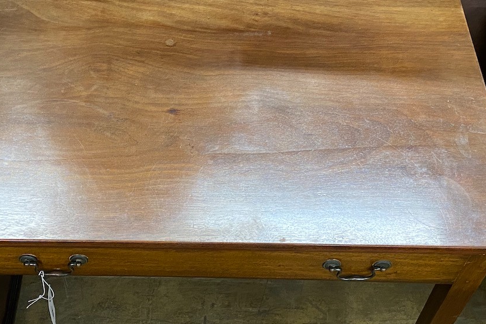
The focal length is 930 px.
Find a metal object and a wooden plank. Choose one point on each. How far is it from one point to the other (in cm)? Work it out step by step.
Metal object: pixel (356, 276), depth ≈ 131.6 cm
Wooden plank: pixel (209, 119), depth ≈ 135.5 cm
Difference across the image ≈ 30.7 cm
Depth difference = 135.5 - 131.6 = 3.9 cm
Straight-line distance = sqrt(difference across the image^2 + depth difference^2) = sqrt(30.7^2 + 3.9^2) = 30.9 cm
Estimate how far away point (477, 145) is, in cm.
133.1
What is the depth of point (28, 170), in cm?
129.3
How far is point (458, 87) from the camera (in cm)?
139.7
